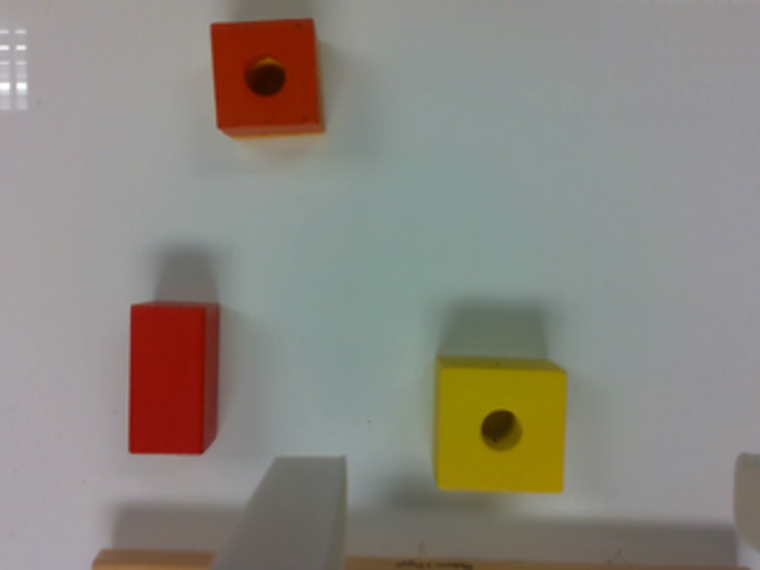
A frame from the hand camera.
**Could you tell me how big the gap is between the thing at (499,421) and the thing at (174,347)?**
87 millimetres

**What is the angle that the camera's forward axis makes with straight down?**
1 deg

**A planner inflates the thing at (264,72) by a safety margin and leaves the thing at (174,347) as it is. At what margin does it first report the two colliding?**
66 millimetres

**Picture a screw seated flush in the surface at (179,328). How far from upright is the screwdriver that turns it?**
4 deg

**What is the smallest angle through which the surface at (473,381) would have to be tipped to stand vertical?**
86 deg

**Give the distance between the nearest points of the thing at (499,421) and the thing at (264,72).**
98 millimetres

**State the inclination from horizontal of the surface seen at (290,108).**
1 deg

